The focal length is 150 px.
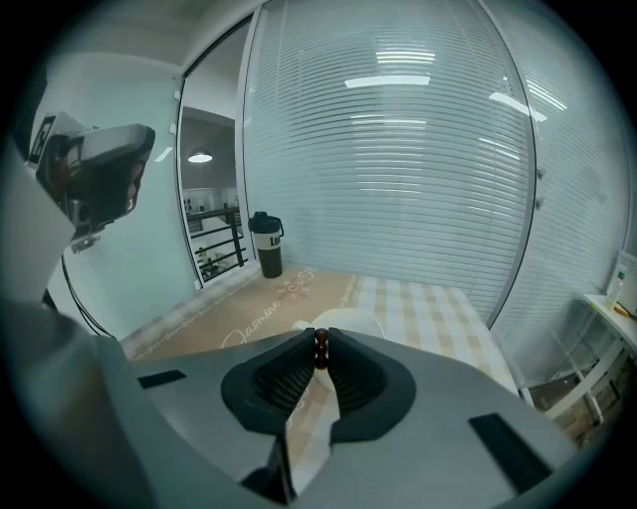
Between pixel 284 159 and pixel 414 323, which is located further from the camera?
pixel 284 159

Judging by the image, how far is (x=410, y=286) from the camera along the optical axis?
41.9 centimetres

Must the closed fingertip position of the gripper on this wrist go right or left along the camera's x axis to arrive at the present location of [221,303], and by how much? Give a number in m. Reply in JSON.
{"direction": "left", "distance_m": 0.259}

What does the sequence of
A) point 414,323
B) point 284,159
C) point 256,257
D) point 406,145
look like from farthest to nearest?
point 256,257 > point 284,159 > point 406,145 > point 414,323

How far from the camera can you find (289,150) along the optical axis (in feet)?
1.536

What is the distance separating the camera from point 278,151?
48.3cm

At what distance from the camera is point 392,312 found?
0.325m

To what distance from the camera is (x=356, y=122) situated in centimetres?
36.9

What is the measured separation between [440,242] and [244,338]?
1.905 feet

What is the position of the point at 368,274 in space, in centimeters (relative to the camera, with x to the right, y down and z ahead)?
(16.9, 7.0, 50.3)

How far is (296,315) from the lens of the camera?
330 millimetres

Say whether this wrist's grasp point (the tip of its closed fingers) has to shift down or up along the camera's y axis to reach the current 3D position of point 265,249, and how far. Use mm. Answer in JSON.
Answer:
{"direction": "up", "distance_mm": 70}

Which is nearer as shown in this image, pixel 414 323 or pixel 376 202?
pixel 414 323

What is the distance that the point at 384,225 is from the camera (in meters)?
0.440

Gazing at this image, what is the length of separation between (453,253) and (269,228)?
1.901 ft

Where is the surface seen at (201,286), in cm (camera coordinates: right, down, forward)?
(-113.6, 30.9, 120.6)

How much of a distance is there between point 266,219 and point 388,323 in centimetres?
42.8

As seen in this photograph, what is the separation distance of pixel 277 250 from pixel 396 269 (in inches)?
15.60

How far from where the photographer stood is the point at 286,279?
18.70 inches

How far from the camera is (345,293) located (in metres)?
0.405

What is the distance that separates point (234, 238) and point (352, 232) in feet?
6.012

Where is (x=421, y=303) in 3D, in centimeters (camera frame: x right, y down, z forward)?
(26.8, 13.0, 34.2)

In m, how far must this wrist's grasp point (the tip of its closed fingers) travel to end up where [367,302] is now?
0.299

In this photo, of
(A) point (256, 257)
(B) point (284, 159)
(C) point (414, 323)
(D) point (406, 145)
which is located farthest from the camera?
(A) point (256, 257)

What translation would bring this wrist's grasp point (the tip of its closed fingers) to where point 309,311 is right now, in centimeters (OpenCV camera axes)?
(-1.9, 8.2, 23.5)

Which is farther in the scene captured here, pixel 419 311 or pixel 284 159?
pixel 284 159

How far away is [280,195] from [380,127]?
410mm
